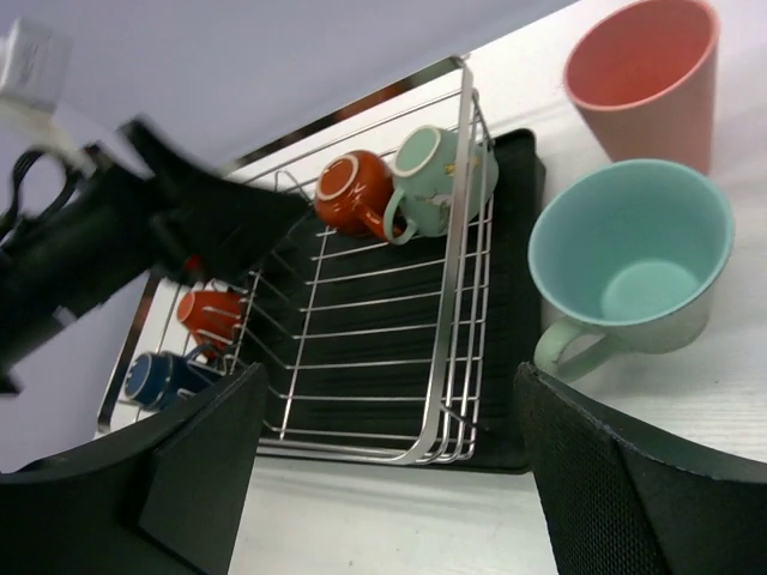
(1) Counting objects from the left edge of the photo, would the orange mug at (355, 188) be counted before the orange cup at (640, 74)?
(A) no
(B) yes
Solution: (B)
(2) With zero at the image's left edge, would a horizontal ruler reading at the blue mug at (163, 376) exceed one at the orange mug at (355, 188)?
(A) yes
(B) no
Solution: (B)
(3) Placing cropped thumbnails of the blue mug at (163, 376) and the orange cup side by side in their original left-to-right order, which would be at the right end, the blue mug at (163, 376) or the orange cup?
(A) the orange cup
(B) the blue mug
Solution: (A)
